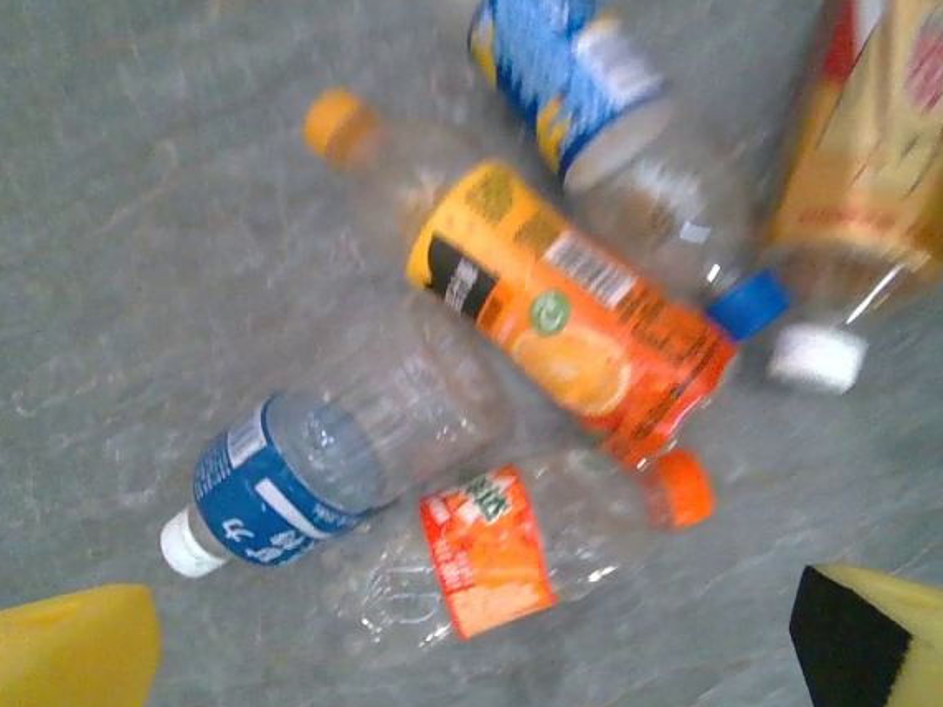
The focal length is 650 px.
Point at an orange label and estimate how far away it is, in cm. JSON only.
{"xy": [481, 529], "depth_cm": 24.1}
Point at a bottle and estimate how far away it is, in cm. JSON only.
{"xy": [400, 402], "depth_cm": 23.3}
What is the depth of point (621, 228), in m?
0.261
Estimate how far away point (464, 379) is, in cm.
24.7
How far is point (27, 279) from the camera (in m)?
0.344
